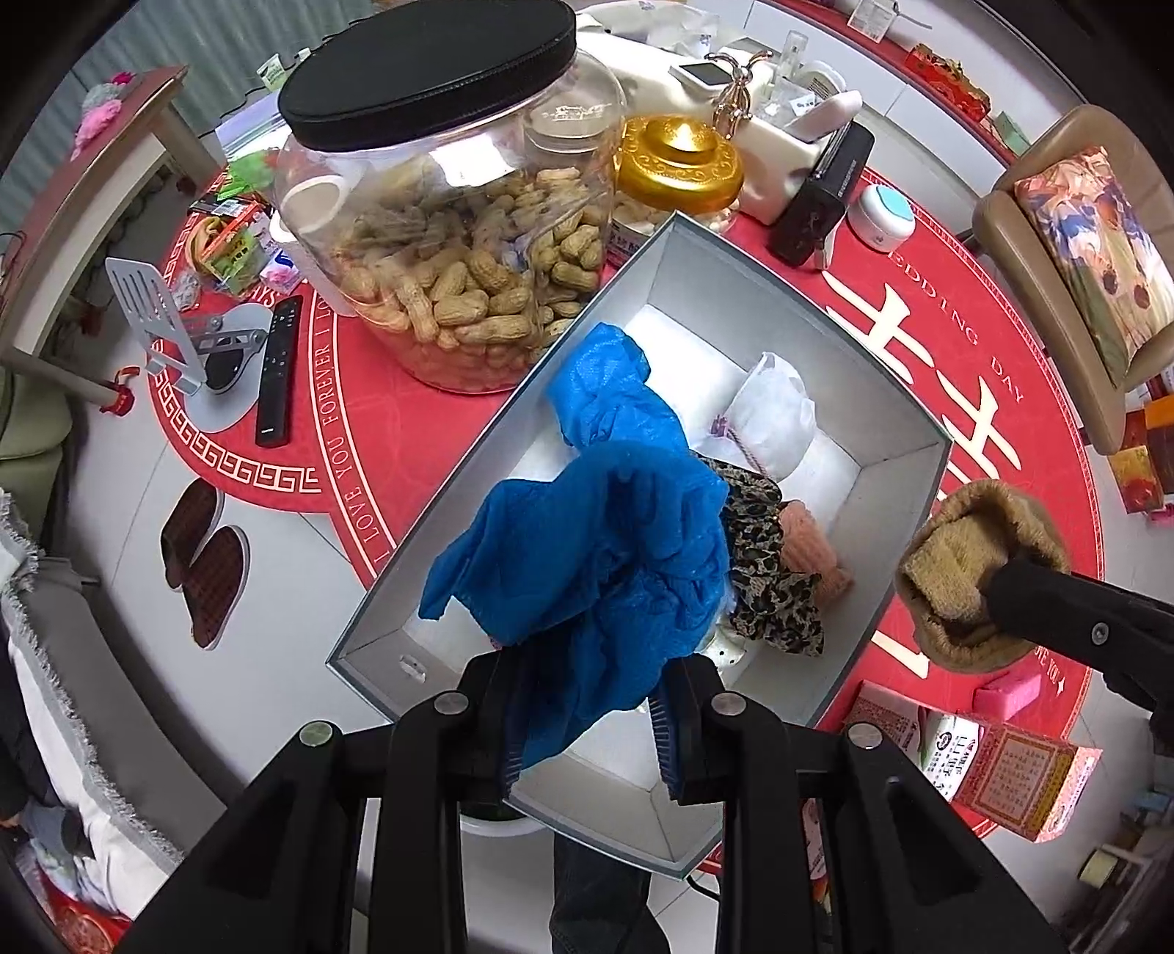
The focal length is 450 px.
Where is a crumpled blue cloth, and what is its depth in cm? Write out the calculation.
Pixel: (594, 579)
Edges: (505, 480), (652, 688)
Size in pixels = sqrt((652 - 505)^2 + (688 - 480)^2) = 255 px
Real size: about 5.3 cm
Depth = focal length * real size / size in pixels = 450 * 5.3 / 255 = 9.4 cm
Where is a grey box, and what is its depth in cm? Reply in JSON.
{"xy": [799, 330], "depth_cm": 22.3}
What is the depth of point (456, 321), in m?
0.195
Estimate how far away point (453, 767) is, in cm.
6.6
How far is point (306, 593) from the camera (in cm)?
68.2
